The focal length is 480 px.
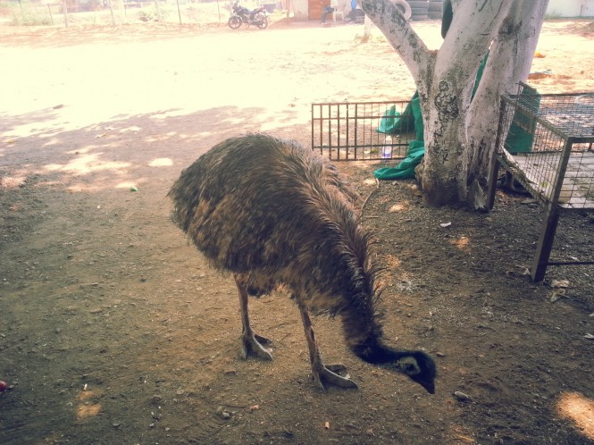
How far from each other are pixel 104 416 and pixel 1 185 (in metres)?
5.06

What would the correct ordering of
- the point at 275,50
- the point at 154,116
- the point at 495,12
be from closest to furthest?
the point at 495,12 → the point at 154,116 → the point at 275,50

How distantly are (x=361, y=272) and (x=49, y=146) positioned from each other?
7584mm

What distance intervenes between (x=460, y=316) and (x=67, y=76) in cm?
1439

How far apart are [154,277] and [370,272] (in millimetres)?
2621

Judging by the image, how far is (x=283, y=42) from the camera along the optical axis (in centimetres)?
1964

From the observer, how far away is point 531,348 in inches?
145

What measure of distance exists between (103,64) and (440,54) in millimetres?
14203

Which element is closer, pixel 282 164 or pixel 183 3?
pixel 282 164

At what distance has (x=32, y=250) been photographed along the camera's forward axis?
17.5 feet

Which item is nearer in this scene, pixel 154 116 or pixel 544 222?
pixel 544 222

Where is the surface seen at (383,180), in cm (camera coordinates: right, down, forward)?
(120, -58, 663)

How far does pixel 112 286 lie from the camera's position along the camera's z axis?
4699 millimetres

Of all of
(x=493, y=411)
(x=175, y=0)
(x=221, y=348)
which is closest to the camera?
(x=493, y=411)

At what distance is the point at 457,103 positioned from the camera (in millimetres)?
5117

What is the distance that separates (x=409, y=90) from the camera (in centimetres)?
1105

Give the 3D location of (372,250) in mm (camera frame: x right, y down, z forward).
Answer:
(521, 193, 3279)

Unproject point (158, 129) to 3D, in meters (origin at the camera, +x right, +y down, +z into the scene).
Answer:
(-2.72, -1.83, 9.38)

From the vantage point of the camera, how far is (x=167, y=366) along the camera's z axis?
3689 mm

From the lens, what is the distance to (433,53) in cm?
526

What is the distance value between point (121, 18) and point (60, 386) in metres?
27.0

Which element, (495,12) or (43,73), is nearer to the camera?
(495,12)

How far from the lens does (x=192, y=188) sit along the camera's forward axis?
3.52m
